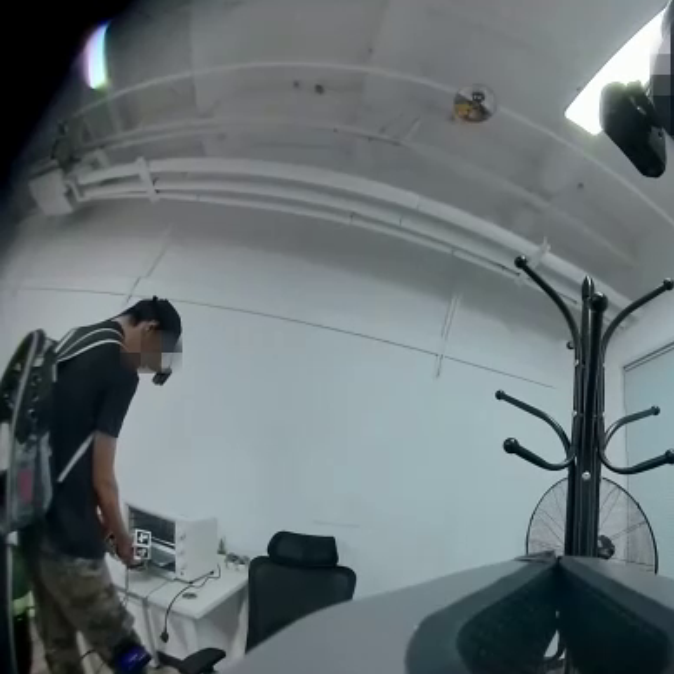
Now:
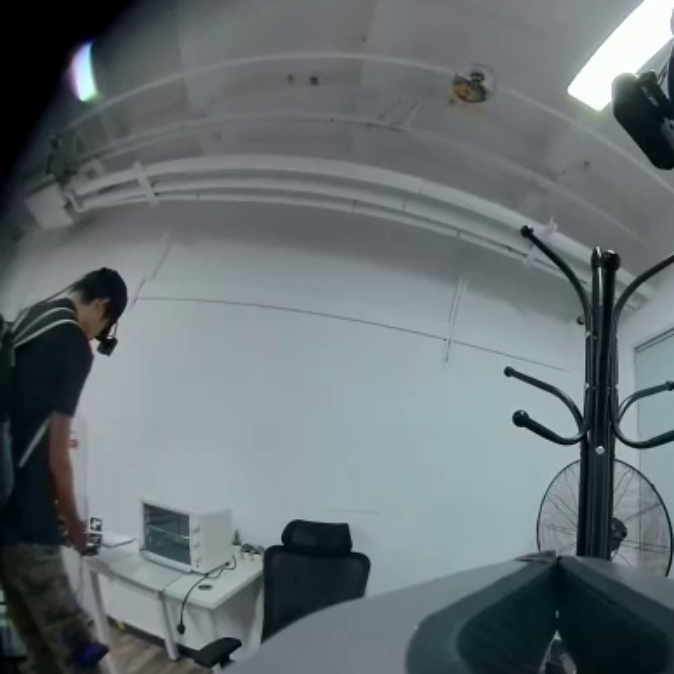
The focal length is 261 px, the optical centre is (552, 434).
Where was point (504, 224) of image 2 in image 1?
[498, 243]
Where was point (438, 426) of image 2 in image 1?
[427, 441]
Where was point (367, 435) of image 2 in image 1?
[355, 448]
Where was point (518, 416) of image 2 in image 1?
[509, 443]
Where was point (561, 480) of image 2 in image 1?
[551, 496]
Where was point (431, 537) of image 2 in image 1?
[418, 553]
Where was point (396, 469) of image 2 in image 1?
[384, 484]
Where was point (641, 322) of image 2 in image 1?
[630, 341]
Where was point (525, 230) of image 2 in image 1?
[519, 260]
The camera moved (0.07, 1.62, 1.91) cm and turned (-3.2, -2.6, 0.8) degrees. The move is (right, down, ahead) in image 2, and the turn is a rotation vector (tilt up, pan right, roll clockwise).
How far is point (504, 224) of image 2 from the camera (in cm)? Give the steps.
Same point in image 1: (498, 243)
Lens distortion: too large to triangulate
Depth by eye ≈ 129.5 cm
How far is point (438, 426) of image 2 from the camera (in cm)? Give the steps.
Same point in image 1: (427, 441)
Lens distortion: small
Without the rotation = (427, 441) rotated by (3.2, 2.6, -0.8) degrees = (441, 428)
Disparity in x = 441 − 438 = 3 px, too small to triangulate
Depth by eye ≈ 144.5 cm
